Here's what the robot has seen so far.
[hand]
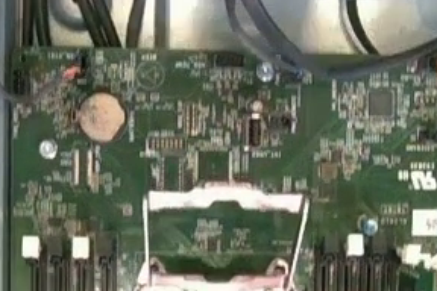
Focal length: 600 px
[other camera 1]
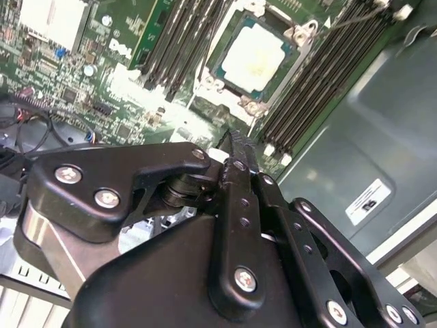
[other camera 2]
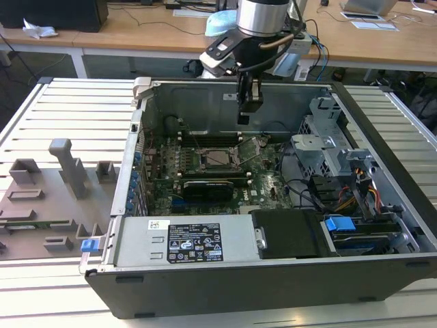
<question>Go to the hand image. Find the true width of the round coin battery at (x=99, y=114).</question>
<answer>2.1 cm</answer>
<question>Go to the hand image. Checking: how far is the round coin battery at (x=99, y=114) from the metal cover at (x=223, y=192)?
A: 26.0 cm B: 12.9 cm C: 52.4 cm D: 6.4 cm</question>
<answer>D</answer>
